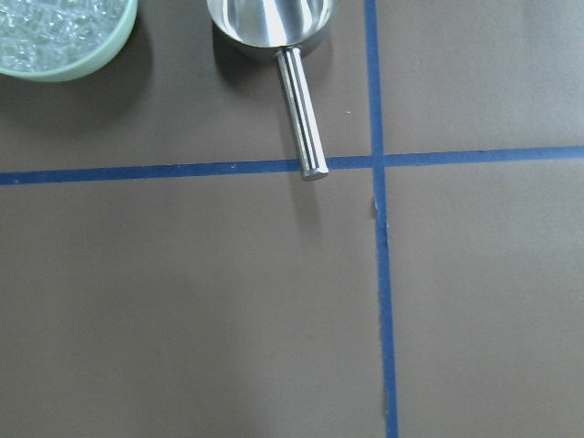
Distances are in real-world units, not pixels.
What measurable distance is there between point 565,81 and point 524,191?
102 millimetres

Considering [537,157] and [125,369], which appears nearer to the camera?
[125,369]

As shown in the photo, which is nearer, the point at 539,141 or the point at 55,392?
the point at 55,392

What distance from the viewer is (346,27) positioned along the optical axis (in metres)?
0.350

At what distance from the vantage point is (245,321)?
0.334 m

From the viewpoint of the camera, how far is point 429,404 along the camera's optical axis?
33.6 centimetres

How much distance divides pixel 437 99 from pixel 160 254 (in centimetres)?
25.9

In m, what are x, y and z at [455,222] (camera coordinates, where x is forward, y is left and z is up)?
(0.346, -0.133, -0.004)

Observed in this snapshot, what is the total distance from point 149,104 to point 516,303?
339 mm

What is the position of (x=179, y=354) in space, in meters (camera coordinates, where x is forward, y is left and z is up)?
(0.331, 0.089, -0.107)

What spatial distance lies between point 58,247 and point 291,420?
0.747 ft

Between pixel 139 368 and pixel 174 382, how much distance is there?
0.030 meters

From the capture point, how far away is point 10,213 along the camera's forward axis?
331mm

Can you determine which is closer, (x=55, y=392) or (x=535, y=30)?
(x=55, y=392)

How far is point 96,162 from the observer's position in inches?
13.22

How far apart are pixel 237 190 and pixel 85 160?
12.3 centimetres

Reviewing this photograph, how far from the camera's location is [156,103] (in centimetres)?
34.0

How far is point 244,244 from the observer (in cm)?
33.7

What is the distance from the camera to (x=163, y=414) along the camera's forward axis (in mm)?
328

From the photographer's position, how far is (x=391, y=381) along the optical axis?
336 millimetres

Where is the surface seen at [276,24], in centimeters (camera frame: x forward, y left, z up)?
(32.1, 1.3, 14.7)
